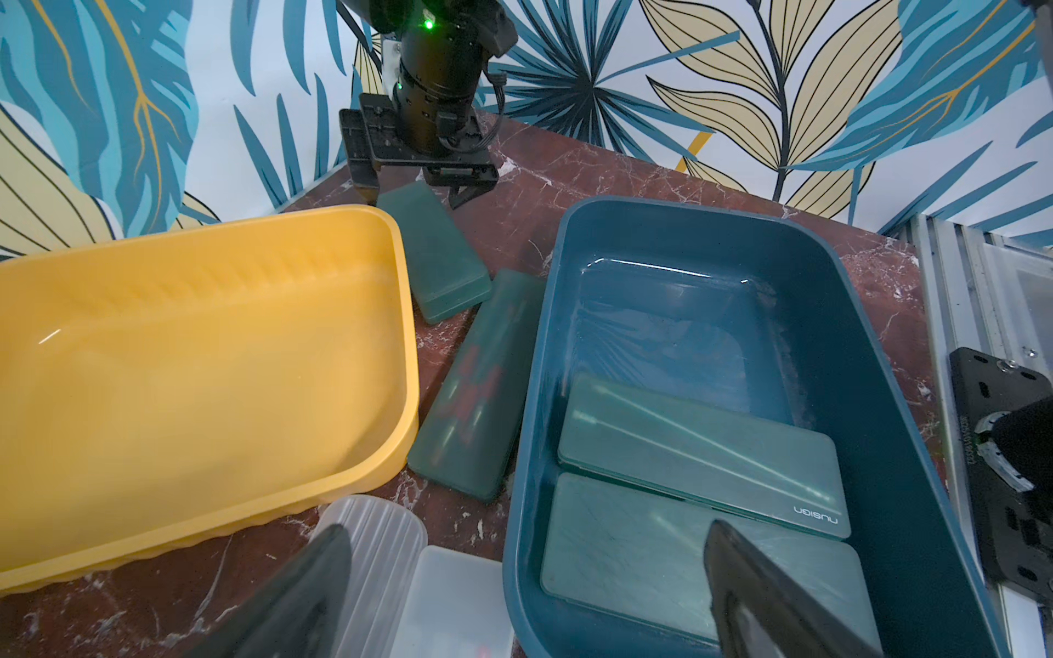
Input: For the shortest reach from an image edge to the yellow tray located at (210, 387), should the arm enter from the left or right edge?
Output: left
Input: From the middle of the image, which direction, right or left, should a sideways sweep go so that it meets the teal storage box located at (754, 467) on its way to the border?
Output: right
Input: If you stood in front of the camera looking at it, would the teal storage box located at (754, 467) be on your right?
Output: no
